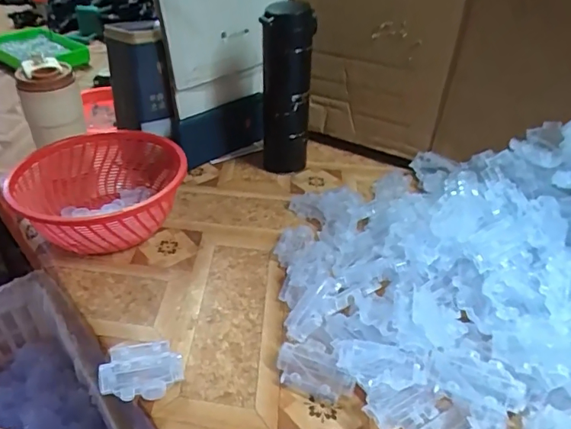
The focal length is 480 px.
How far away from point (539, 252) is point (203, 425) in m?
0.337

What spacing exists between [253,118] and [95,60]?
0.644 meters

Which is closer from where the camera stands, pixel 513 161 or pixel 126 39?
pixel 513 161

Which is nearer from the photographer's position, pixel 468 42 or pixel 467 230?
pixel 467 230

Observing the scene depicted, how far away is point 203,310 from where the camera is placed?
48.3 centimetres

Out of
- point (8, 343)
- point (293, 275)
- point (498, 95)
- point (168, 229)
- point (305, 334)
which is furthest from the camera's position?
point (8, 343)

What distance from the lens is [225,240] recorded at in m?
0.581

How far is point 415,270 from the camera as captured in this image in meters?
0.468

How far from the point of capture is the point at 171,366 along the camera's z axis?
0.401m

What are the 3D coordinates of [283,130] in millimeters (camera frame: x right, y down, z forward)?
(-3, -116, 661)

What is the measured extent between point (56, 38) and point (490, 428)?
123.2 centimetres

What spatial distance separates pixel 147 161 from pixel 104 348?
0.288 m

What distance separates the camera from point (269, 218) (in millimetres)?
613

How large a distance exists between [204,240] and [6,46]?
2.949 feet

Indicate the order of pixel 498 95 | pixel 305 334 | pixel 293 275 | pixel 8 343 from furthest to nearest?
pixel 8 343
pixel 498 95
pixel 293 275
pixel 305 334

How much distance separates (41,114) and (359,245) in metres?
0.433

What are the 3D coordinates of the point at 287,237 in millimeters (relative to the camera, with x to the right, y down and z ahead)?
(1, 27, 558)

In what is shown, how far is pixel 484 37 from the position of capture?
0.615 meters

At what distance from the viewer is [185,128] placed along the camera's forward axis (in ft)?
2.218

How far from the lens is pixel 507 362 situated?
1.294 feet

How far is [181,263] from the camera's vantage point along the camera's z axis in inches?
21.29

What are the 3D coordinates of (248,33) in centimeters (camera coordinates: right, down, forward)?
(-5.2, -25.0, 65.9)

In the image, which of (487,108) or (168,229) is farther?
(487,108)
